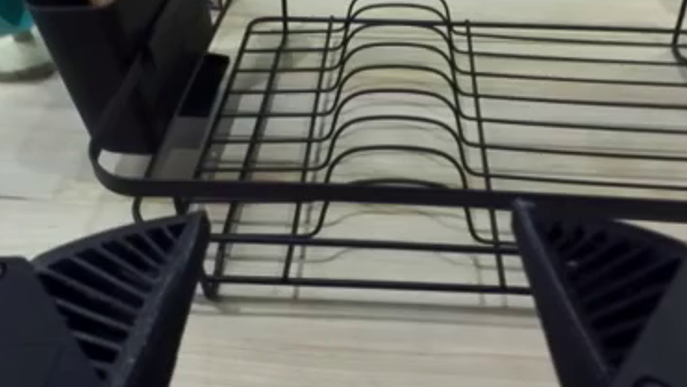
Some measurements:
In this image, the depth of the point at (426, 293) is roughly 36.2 cm.
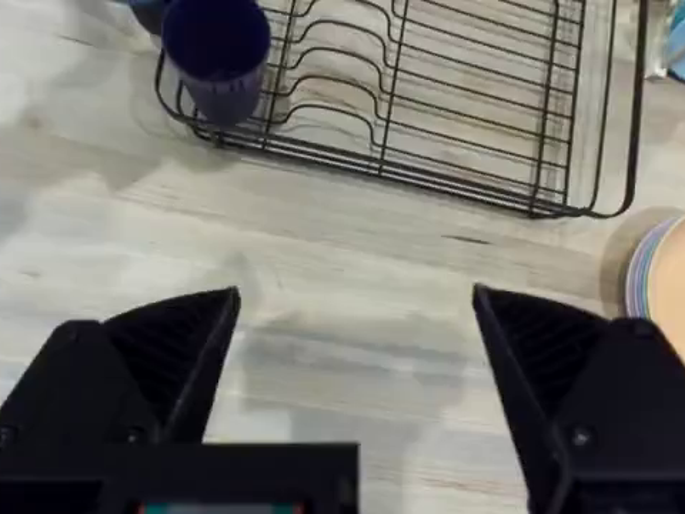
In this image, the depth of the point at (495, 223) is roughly 52.1 cm.
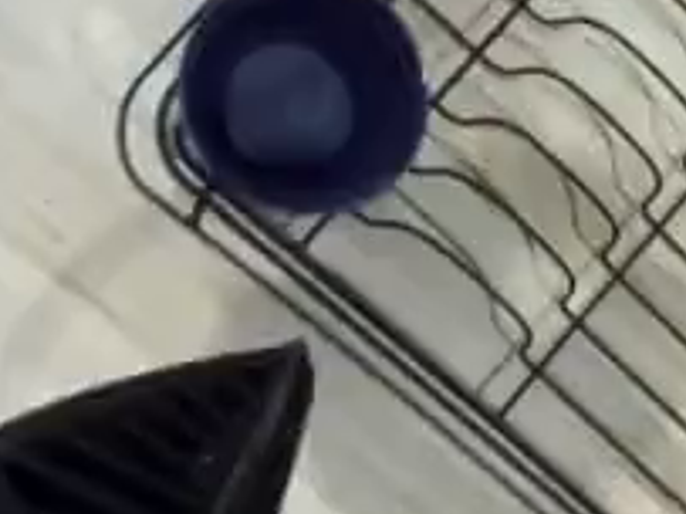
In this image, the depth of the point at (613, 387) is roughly 53.9 cm.
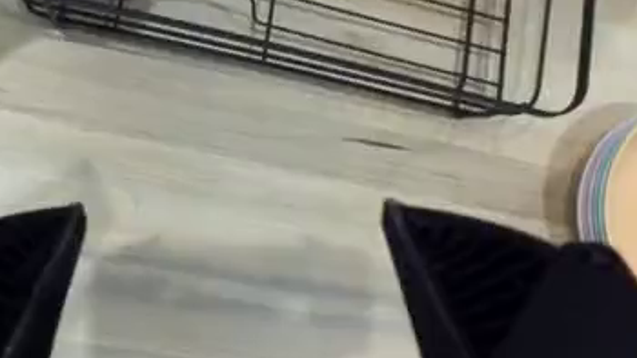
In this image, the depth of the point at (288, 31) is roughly 50.8 cm.
